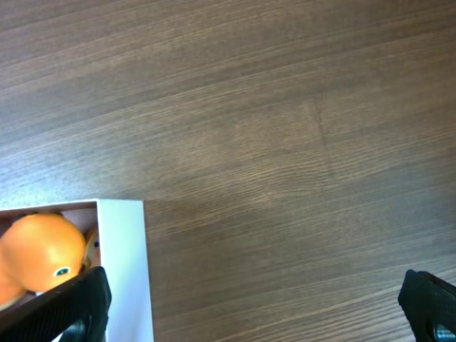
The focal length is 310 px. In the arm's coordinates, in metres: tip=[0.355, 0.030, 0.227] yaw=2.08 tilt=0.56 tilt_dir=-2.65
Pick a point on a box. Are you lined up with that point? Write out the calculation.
Box: pixel (111, 214)
Where the gripper would land: (262, 232)
Error right in the image ≈ -0.129 m
Error up in the image ≈ 0.018 m
Image right, in the arm's axes = (cos(yaw), sin(yaw)) = (cos(2.08), sin(2.08)) = (-0.487, 0.873)
Image up, in the arm's axes = (-sin(yaw), cos(yaw)) = (-0.873, -0.487)
Move = error right × image right + error up × image up = -0.129 × (-0.487, 0.873) + 0.018 × (-0.873, -0.487) = (0.047, -0.121) m
New position = tip + move = (0.355, 0.030) + (0.047, -0.121) = (0.402, -0.091) m
Distance to move = √(0.047² + (-0.121)²) = 0.130 m
Lined up (within 0.02 m)? 0.130 ≥ 0.02, so no
